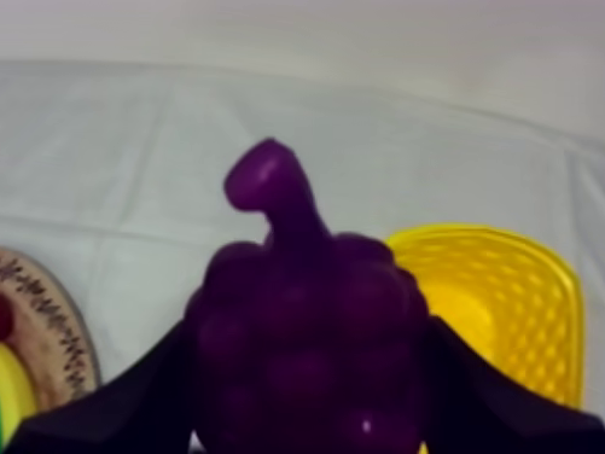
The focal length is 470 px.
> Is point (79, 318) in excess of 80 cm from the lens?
No.
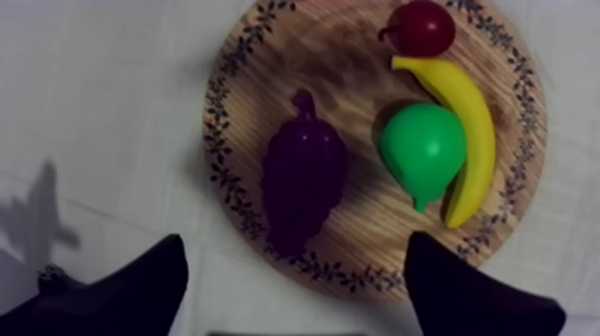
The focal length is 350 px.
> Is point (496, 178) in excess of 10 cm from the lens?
Yes.
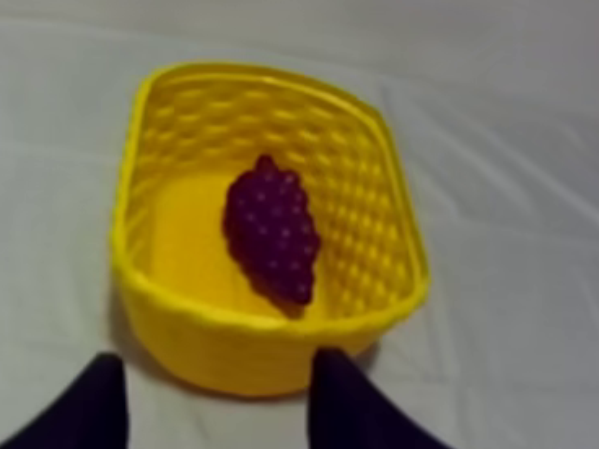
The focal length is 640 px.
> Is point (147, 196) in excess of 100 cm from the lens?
No.
